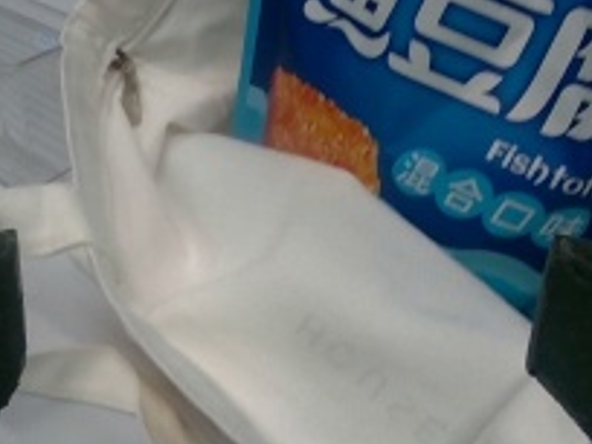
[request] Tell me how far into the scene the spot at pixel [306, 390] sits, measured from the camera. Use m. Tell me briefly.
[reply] 0.194 metres or so.
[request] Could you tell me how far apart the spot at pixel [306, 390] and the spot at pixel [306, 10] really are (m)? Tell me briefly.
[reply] Around 0.133 metres, point to point.
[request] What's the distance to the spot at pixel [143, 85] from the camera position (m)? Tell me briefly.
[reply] The camera is 0.282 metres from the spot at pixel [143, 85].
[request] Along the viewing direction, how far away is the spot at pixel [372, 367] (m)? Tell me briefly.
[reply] Its depth is about 0.192 metres.
